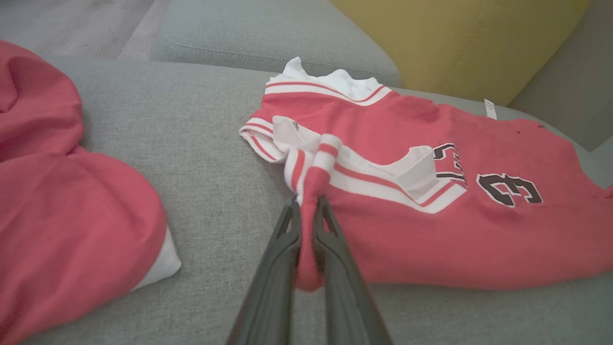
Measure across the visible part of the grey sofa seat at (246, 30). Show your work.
True size ≈ 49.7 cm
Endpoints: (163, 21), (377, 45)
Apparent size = √((377 - 163)² + (45 - 21)²) = 215 px
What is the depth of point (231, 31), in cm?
43.4
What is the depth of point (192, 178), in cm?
15.6
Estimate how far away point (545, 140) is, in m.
0.318
